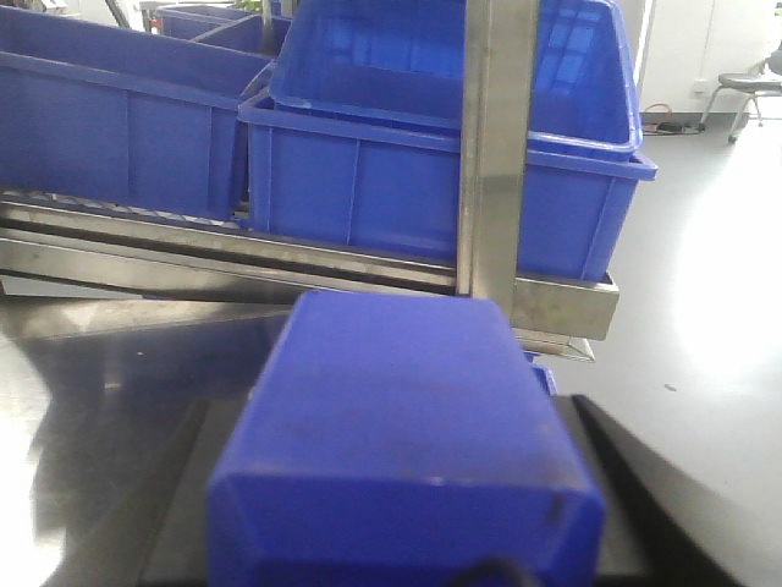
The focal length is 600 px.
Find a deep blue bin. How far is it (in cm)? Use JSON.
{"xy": [400, 451], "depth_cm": 7.3}
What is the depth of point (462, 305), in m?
0.12
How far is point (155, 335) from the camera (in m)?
0.62
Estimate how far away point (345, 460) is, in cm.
7.1
